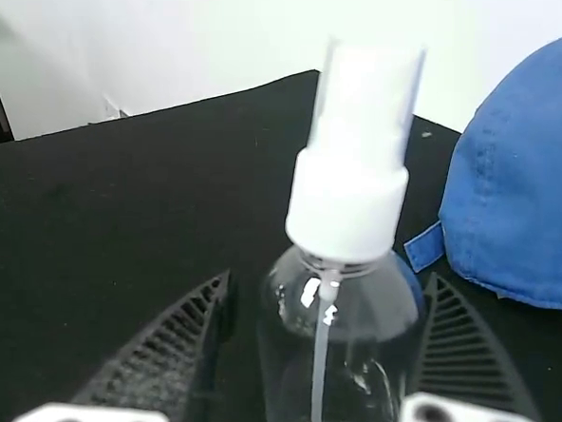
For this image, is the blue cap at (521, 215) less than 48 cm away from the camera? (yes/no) yes
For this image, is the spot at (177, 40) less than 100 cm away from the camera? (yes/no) yes
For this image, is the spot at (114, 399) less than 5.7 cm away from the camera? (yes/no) no
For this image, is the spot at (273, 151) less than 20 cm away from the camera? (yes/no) no
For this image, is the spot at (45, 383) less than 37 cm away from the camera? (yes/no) yes
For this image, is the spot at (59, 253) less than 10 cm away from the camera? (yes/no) no
